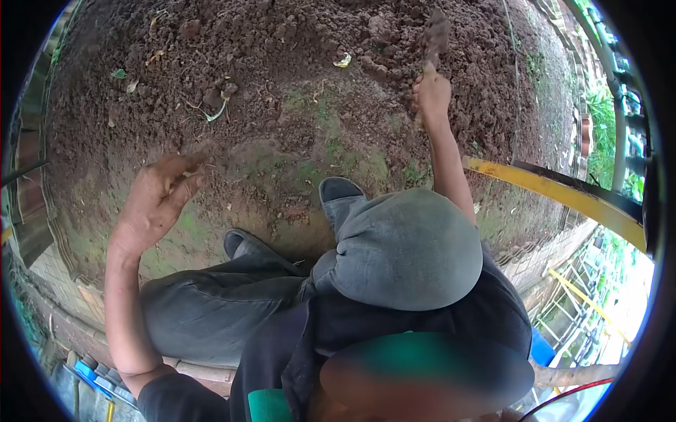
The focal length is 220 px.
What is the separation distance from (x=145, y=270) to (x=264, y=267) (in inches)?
18.61

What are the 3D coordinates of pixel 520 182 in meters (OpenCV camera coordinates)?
(0.427, -0.055, 0.343)

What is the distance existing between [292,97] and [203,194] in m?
0.308

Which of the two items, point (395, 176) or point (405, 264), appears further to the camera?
point (395, 176)

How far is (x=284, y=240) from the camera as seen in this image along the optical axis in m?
0.548

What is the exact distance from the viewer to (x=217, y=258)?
53.3 cm

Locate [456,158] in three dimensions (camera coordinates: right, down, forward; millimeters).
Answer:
(206, -80, 303)

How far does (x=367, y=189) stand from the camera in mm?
528

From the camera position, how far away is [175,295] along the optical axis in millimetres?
212

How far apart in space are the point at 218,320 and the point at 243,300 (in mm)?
56

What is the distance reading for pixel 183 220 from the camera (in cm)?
47.4

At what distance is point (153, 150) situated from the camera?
39.1 cm

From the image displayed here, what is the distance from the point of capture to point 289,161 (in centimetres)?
47.7

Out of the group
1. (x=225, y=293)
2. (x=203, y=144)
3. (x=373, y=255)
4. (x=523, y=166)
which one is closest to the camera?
(x=373, y=255)

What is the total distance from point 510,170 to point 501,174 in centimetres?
2.8

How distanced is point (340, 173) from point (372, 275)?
14.04 inches

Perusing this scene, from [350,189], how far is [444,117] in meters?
0.266

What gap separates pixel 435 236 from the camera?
0.142 metres

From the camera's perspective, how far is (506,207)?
0.681 m

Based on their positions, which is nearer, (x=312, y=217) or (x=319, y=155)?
(x=319, y=155)

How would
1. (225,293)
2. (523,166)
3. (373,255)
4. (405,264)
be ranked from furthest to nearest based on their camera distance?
(523,166) > (225,293) > (373,255) > (405,264)

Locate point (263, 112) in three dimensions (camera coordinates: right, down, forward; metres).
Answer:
(-0.147, -0.207, 0.427)
